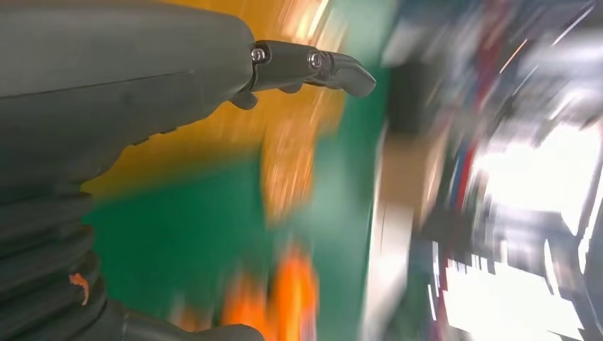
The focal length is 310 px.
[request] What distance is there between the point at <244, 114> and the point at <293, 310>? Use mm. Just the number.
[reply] 276
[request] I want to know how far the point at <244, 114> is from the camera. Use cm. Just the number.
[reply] 36.1
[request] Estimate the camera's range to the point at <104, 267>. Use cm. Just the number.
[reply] 25.2
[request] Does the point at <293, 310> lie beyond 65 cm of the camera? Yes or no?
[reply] no
